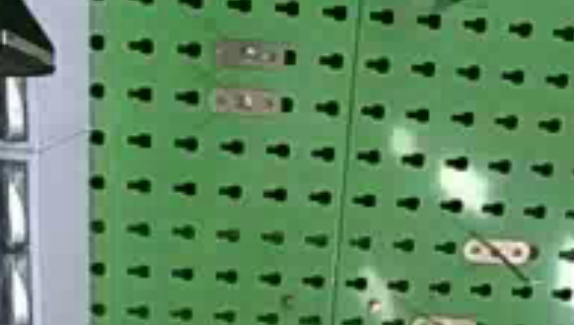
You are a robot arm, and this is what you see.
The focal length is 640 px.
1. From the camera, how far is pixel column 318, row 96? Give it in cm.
Approximately 78cm.
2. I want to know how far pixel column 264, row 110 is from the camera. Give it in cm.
Pixel column 264, row 110 sits about 78cm away.
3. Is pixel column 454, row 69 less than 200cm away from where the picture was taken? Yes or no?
Yes
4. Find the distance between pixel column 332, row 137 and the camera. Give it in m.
It's about 0.79m away.
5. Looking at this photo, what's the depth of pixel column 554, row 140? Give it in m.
Around 0.78m.
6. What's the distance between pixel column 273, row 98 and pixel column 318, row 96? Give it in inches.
Roughly 2in.
